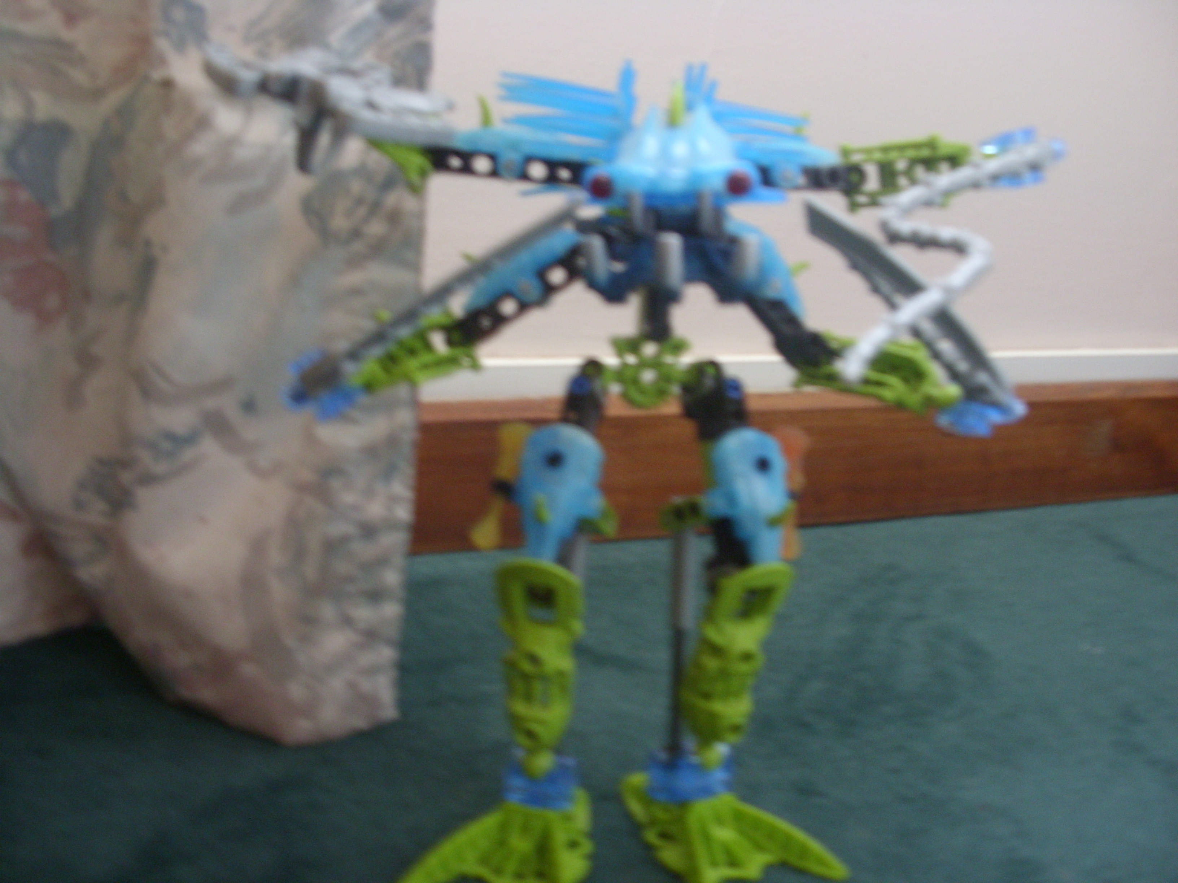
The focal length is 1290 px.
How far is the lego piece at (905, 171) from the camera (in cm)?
36.7
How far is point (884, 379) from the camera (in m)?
0.357
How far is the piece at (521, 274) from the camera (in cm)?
36.9
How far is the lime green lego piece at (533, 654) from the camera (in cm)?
37.7
